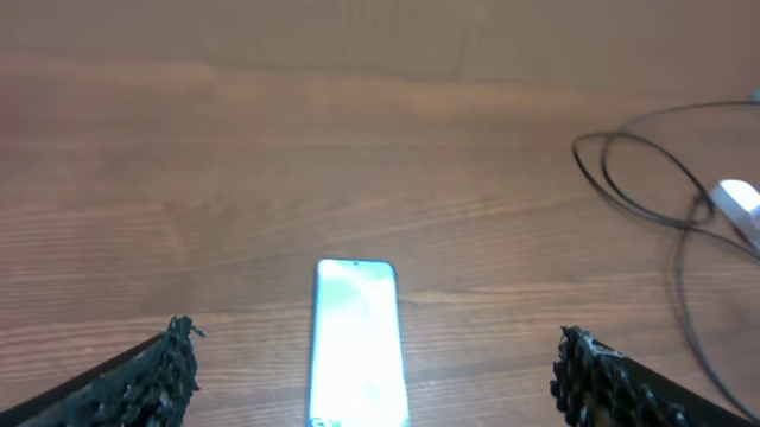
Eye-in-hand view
**Say whether I should move up or down, in my camera's view, to point at the phone @ <358, 399>.**
down

**How far should the hand move laterally to line up with the phone @ <358, 399> (m)?**
left by 0.018 m

**How far away along the pointing direction is the phone @ <358, 399> from the gripper fingertips (m)?**
~0.138 m

